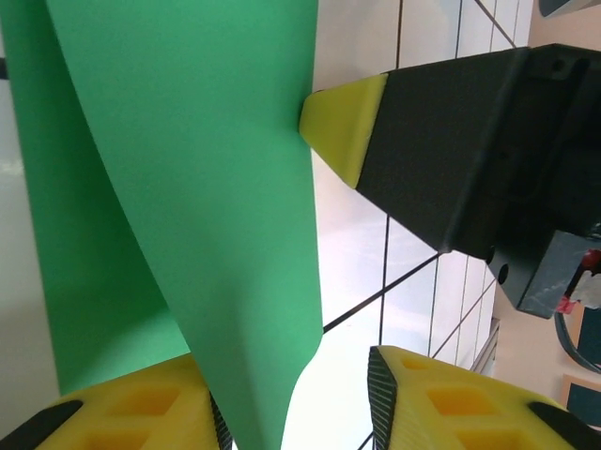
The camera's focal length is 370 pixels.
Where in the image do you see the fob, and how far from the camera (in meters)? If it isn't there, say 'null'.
null
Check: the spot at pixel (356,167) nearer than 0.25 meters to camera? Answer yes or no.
yes
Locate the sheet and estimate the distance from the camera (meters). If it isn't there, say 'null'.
(188,187), 0.104 meters
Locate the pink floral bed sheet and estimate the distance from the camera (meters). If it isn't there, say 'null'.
null
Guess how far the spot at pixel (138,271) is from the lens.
0.098 meters
